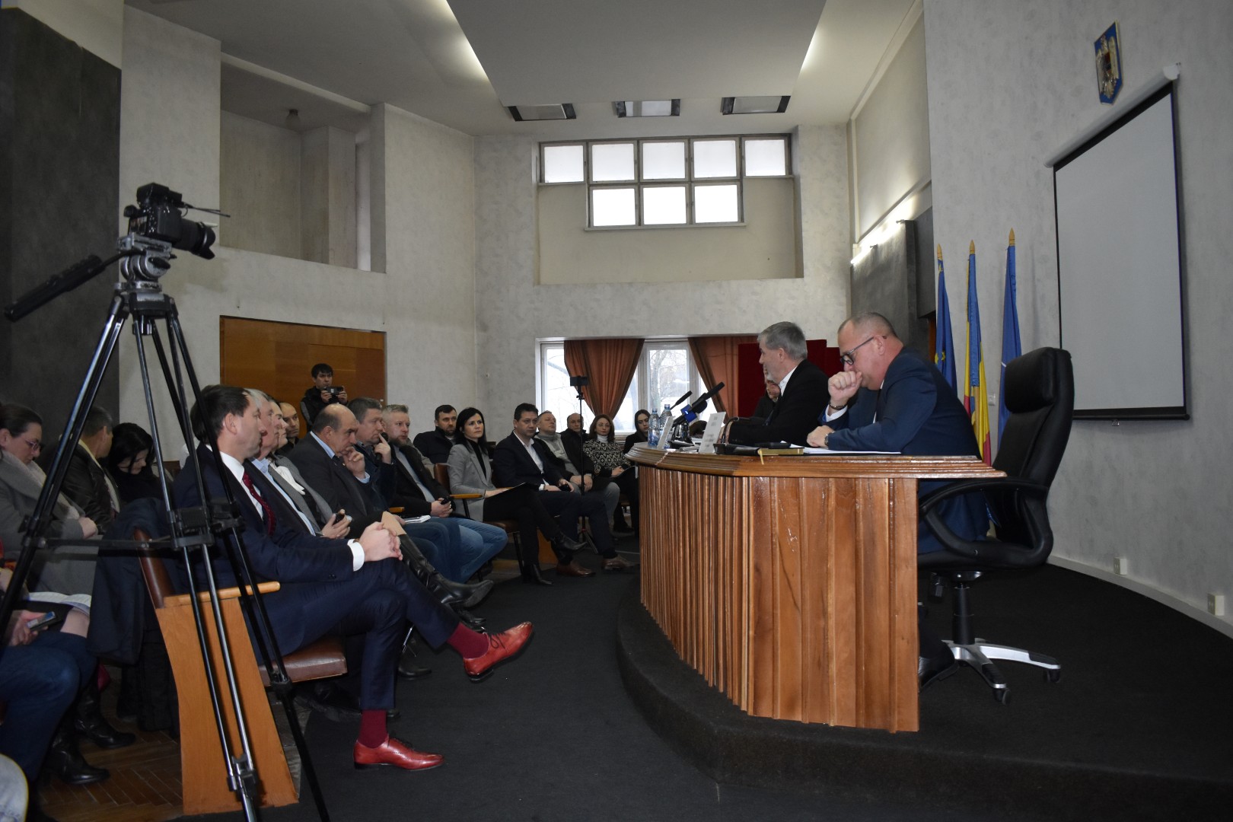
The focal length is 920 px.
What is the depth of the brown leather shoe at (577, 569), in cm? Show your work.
Edges: (556, 572), (594, 572)
Actual size across the line of sight ≈ 26.7 cm
Size in pixels = 594 - 556 = 38 px
Distance from the camera = focal length * actual size / size in pixels = 920 * 26.7 / 38 = 646.4 cm
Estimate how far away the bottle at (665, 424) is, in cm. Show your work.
Edges: (668, 406), (661, 448)
Actual size across the line of sight ≈ 20.2 cm
Size in pixels = sqrt((668 - 661)^2 + (448 - 406)^2) = 43 px
Distance from the camera = focal length * actual size / size in pixels = 920 * 20.2 / 43 = 432.2 cm
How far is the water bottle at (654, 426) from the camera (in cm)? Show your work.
Edges: (658, 414), (650, 445)
Actual size across the line of sight ≈ 17.3 cm
Size in pixels = sqrt((658 - 650)^2 + (445 - 414)^2) = 32 px
Distance from the camera = focal length * actual size / size in pixels = 920 * 17.3 / 32 = 497.4 cm
